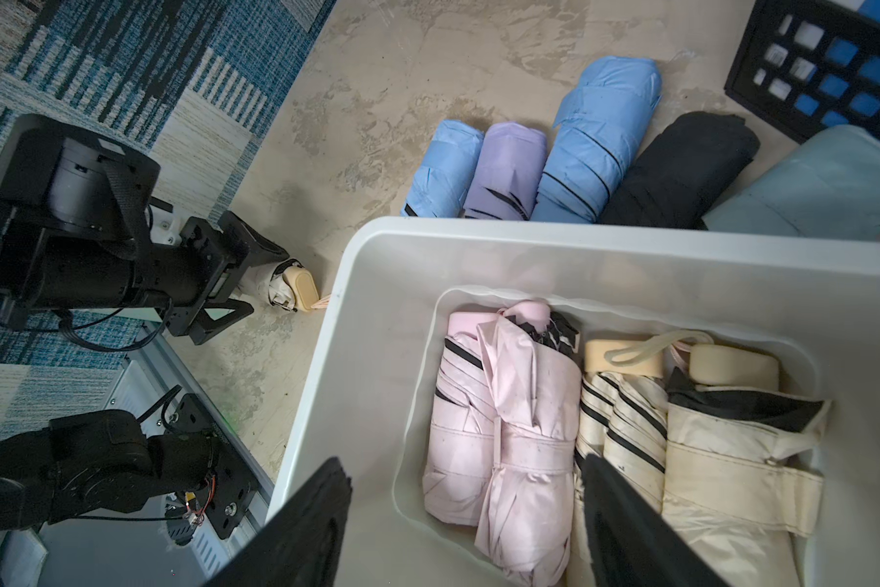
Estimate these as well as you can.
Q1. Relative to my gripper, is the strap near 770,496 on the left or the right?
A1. right

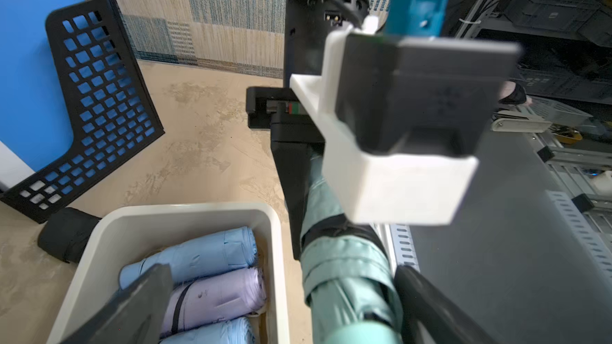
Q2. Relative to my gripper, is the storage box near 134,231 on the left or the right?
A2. left

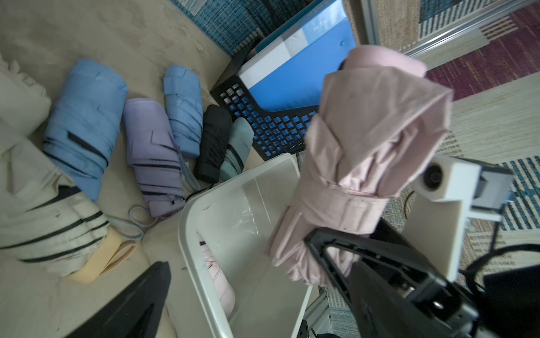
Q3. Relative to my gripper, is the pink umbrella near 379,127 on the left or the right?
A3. right

